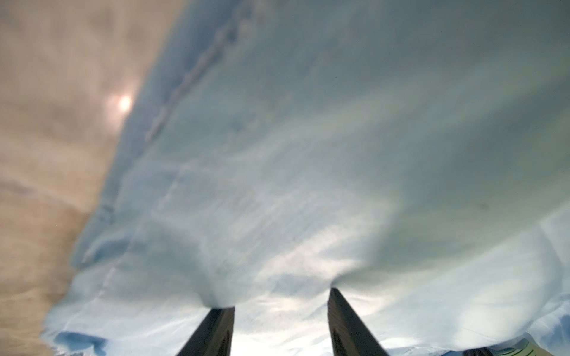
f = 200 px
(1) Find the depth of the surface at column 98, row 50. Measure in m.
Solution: It's 0.028 m away.
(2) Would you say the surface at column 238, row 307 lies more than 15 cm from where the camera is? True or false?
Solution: False.
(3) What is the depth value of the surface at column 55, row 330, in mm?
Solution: That's 81 mm.
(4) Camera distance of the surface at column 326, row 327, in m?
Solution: Roughly 0.133 m from the viewpoint.
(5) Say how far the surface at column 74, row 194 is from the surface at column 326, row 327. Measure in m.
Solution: Around 0.146 m.
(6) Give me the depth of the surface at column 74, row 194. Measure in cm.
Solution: Close to 4.5 cm.
